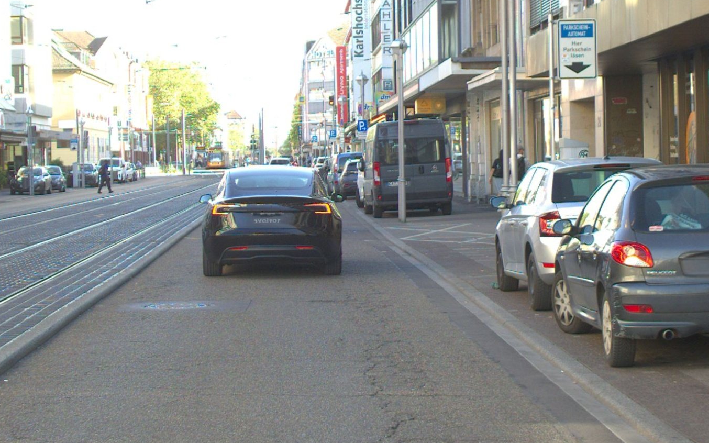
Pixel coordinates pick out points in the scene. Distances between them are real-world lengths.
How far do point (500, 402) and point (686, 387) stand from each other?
128 cm

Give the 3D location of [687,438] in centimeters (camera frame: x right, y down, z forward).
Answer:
(184, 119, 999)

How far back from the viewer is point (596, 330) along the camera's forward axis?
15.3 metres

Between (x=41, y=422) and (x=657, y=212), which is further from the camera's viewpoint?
(x=657, y=212)

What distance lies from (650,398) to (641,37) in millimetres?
13971

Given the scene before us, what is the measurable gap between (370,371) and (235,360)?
125 cm

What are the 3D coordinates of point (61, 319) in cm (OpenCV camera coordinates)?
(-269, 89, 1637)

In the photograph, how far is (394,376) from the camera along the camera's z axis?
1306 cm

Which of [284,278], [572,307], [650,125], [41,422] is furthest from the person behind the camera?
[650,125]

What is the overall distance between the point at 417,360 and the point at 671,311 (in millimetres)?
2393

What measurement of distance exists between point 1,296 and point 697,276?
370 inches

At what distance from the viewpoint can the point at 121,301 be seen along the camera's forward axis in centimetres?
1939

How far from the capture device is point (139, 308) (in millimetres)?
18629

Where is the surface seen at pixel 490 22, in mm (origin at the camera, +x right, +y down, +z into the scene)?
(4382, -6371, 57722)

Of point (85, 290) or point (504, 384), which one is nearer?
point (504, 384)

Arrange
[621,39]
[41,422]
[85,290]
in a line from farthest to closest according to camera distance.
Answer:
[621,39] → [85,290] → [41,422]

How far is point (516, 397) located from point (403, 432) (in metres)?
1.76

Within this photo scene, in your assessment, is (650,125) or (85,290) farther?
(650,125)

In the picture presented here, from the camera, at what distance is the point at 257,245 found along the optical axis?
2250cm

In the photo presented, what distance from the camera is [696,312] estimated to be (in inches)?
487

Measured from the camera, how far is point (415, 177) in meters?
43.2

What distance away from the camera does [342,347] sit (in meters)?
14.8

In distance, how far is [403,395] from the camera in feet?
39.0
